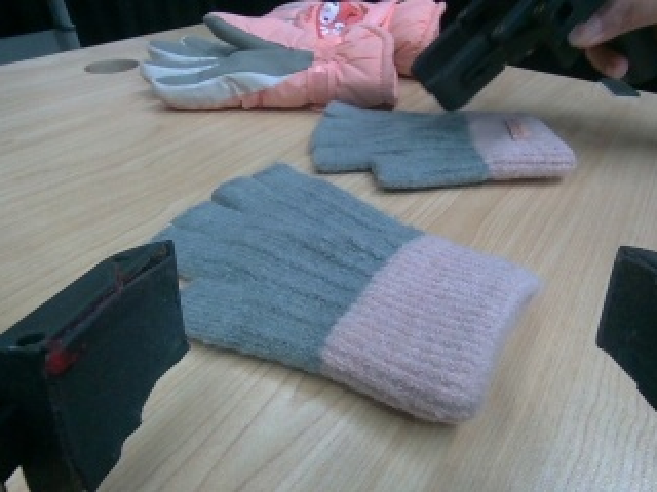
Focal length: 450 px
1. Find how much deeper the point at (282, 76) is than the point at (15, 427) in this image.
Subtracting the depth of the point at (15, 427) from that of the point at (282, 76) gives 27 cm.
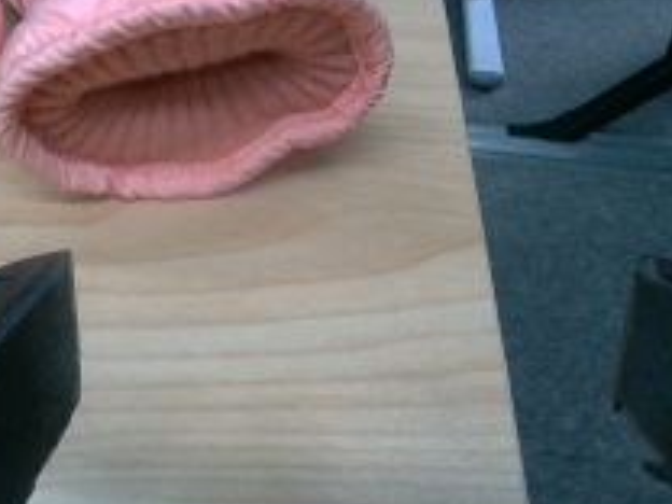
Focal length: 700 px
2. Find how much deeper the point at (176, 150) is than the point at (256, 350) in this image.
Subtracting the depth of the point at (256, 350) from that of the point at (176, 150) gives 3 cm.
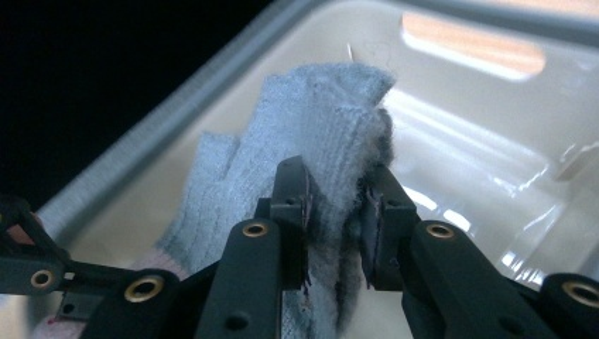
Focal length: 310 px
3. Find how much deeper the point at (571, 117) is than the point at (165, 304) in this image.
Subtracting the depth of the point at (165, 304) from that of the point at (571, 117) gives 10 cm.
